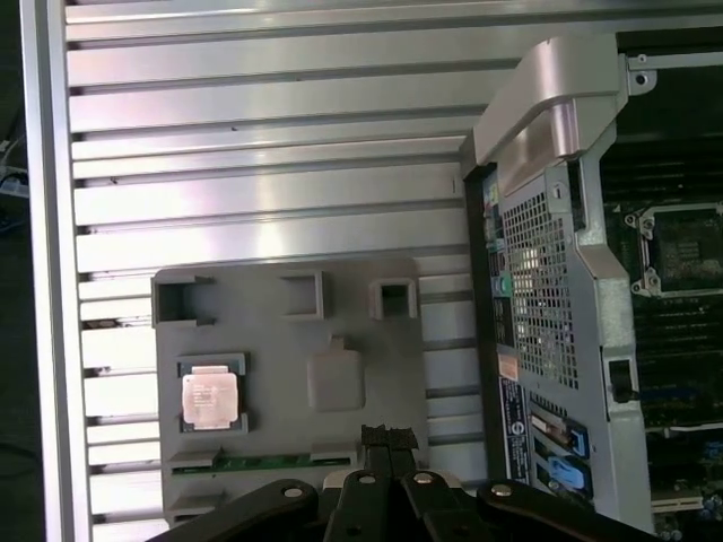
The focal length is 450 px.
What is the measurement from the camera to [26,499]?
3.799ft

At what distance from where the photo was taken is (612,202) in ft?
1.20

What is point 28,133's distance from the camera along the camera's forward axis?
37.2 centimetres

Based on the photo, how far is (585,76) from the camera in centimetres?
21.3

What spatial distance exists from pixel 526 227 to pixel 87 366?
35.8 cm

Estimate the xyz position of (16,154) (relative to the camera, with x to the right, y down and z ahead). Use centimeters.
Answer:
(-92.3, -32.8, 118.2)

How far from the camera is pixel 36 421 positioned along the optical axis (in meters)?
1.16

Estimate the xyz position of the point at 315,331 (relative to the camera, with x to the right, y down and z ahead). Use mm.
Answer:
(-37, 45, 366)

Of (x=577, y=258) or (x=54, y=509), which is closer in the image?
(x=577, y=258)

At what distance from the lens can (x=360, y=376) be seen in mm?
229

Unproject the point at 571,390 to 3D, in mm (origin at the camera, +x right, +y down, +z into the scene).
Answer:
(114, 62, 242)

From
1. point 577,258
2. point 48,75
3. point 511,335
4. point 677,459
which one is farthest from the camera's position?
point 48,75

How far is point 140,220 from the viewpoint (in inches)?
14.68

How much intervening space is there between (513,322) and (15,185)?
133.1cm

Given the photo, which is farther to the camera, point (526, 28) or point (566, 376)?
point (526, 28)

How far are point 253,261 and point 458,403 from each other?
0.685 ft

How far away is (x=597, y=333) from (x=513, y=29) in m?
0.30

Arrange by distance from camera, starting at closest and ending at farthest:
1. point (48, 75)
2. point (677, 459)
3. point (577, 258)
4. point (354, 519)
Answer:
point (354, 519) → point (577, 258) → point (677, 459) → point (48, 75)

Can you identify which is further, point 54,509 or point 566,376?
point 54,509

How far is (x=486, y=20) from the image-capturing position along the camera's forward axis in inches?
15.25

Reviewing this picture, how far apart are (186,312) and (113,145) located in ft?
0.51

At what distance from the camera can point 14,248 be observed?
1.16 metres

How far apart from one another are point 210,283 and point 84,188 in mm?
138
